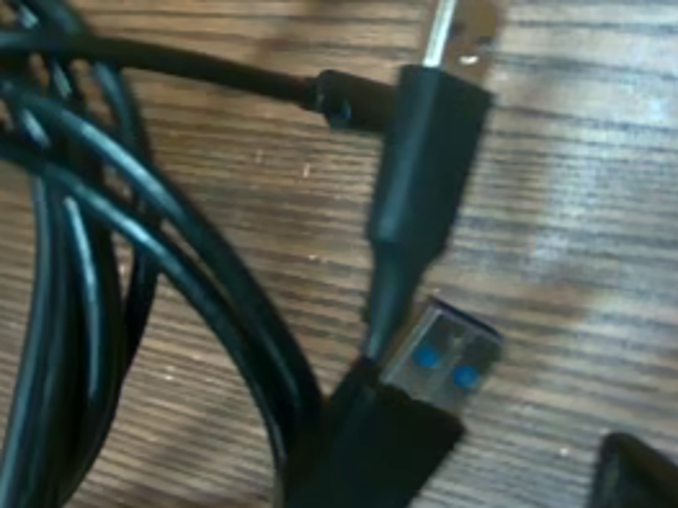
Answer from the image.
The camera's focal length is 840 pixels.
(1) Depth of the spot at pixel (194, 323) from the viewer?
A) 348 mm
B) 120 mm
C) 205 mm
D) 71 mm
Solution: C
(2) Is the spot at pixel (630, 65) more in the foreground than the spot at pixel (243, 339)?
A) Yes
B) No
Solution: B
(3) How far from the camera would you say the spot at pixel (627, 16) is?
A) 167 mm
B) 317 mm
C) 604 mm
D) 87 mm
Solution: A
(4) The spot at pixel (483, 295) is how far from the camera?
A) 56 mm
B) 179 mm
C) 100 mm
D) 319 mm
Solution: B
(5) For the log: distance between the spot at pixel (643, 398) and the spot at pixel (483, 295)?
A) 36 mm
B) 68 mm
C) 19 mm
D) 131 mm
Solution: A
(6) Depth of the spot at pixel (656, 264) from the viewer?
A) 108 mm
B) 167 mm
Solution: B
